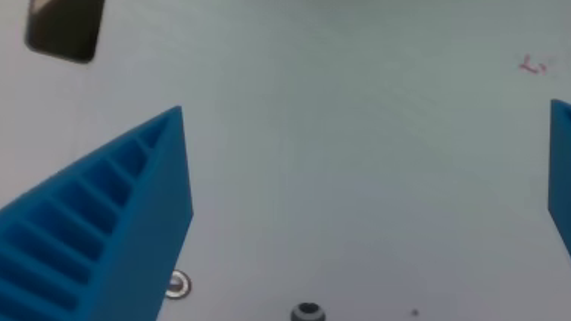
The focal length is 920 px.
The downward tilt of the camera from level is 63 degrees.
